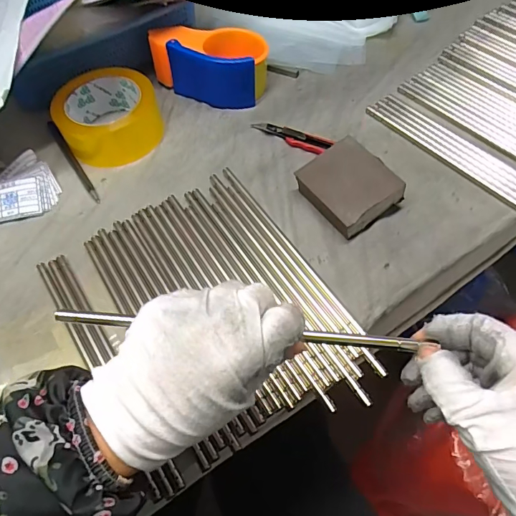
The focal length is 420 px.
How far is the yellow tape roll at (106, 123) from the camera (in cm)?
46.0
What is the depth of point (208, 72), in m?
0.467
